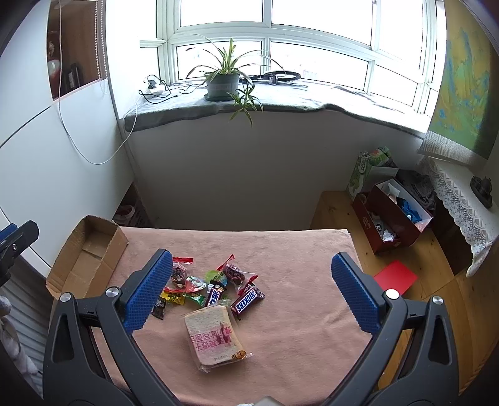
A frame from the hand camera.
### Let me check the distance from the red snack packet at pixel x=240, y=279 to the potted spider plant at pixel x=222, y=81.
A string stretched from the red snack packet at pixel x=240, y=279 to the potted spider plant at pixel x=222, y=81 would measure 0.670 m.

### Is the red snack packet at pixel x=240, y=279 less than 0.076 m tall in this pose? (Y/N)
Y

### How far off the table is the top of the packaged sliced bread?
Measured up from the table, the highest point of the packaged sliced bread is at 0.043 m.

